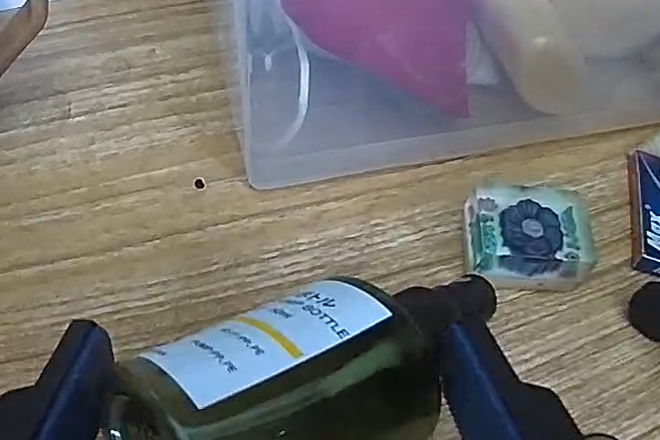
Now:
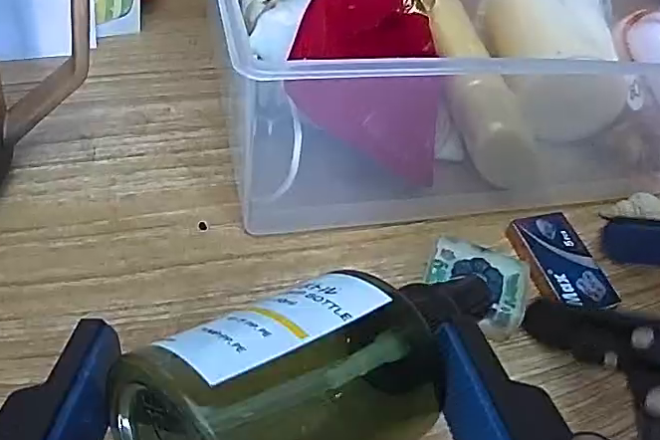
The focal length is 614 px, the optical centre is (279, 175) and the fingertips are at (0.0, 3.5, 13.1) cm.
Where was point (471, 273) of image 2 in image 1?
[519, 225]
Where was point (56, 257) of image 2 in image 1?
[29, 237]
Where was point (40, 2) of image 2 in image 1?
out of view
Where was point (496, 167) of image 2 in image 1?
[539, 90]
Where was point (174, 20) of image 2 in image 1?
out of view
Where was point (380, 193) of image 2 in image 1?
[407, 129]
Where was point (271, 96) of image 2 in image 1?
[267, 21]
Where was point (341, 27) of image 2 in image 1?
out of view
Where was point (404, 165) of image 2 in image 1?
[432, 93]
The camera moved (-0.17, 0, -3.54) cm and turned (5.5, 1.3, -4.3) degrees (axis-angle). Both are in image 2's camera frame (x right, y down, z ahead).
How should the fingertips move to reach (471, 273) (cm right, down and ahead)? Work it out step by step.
Same point in image 1: (519, 225)
Lens distortion: too large to triangulate
Depth by eye ~ 19.2 cm
Right of the camera ~ 6.3 cm
Down from the camera ~ 3.2 cm
Offset = (right, down, depth) - fingertips = (6.3, 3.2, 19.2) - (0.0, 3.5, 13.1) = (6.3, -0.3, 6.1) cm
Between the fingers? no
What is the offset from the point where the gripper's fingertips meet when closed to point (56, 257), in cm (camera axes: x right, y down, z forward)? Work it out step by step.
Same point in image 1: (29, 237)
Lens distortion: large, but it mostly cancels out here
With the camera's turn undone = (29, 237) rotated by (-5.5, -1.3, 4.3) degrees = (3, 278)
Shift in x = 3 - 56 = -53 px
Pixels from centre = 3 - 279 = -276 px
Depth = (focal length * move right - pixels from centre * move ahead) / shift = (614 * (-0.17) - (-276) * (-3.54)) / (-53) = (-104.38 - 977.04) / (-53) = -1081.42 / (-53) = 20.4 cm
Right of the camera ~ -7.8 cm
Down from the camera ~ 2.9 cm
Offset = (right, down, depth) - fingertips = (-7.8, 2.9, 20.4) - (0.0, 3.5, 13.1) = (-7.8, -0.6, 7.3) cm
Between the fingers? no
